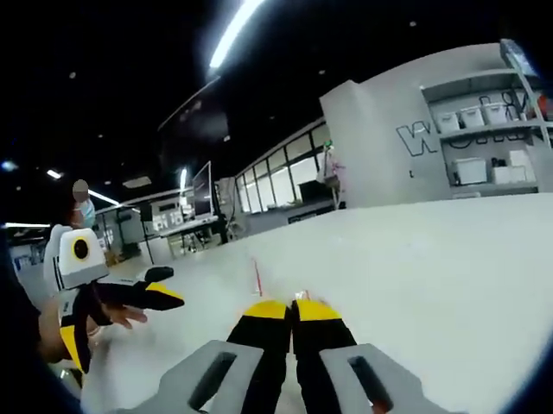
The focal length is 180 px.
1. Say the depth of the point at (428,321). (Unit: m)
~0.119 meters
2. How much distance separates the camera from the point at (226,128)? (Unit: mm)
~646 millimeters
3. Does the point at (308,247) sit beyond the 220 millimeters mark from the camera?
yes
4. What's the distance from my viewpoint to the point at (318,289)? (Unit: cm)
~26.0 centimeters
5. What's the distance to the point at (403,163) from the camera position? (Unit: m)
~2.144 meters
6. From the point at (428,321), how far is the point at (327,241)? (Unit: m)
~0.407 meters
